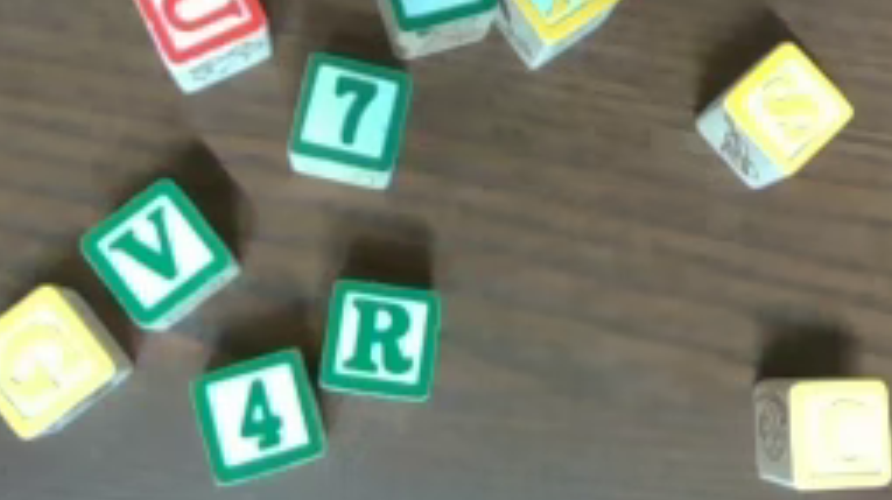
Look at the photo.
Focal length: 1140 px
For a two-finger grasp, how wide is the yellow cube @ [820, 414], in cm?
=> My estimate is 3.7 cm.
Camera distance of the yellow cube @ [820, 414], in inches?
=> It's about 12.8 in away.
